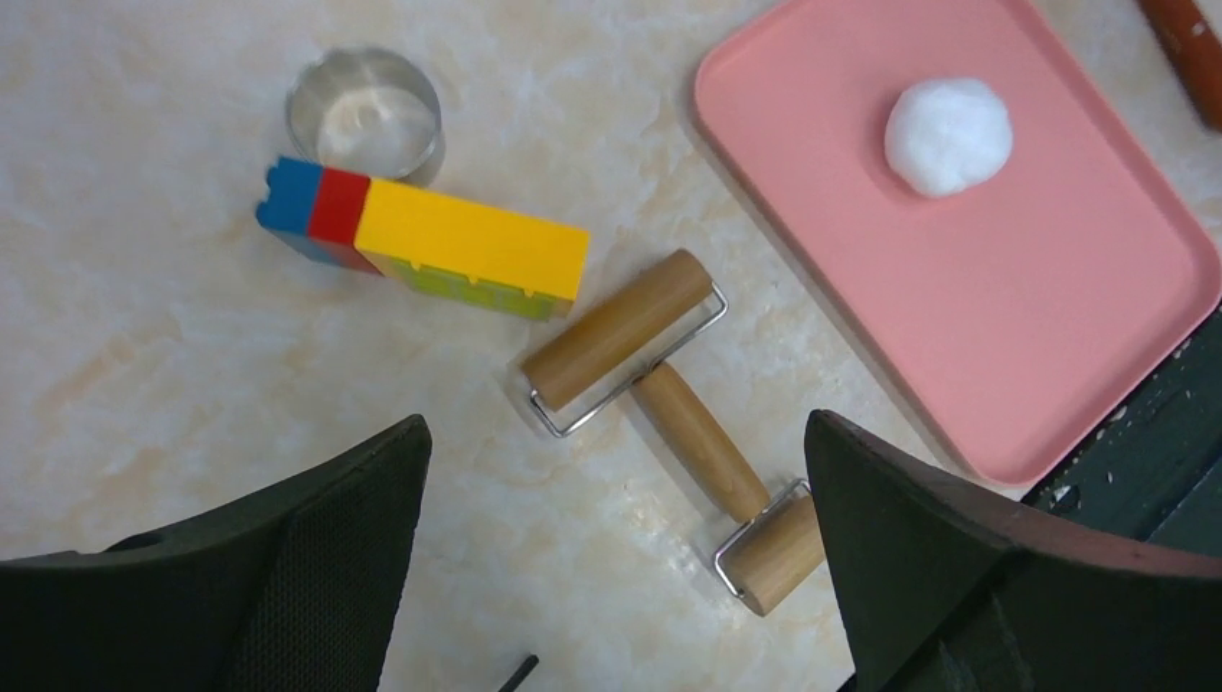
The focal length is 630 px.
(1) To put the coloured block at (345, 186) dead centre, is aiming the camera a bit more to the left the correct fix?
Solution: yes
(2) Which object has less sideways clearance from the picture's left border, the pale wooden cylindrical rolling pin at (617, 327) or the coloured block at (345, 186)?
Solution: the coloured block
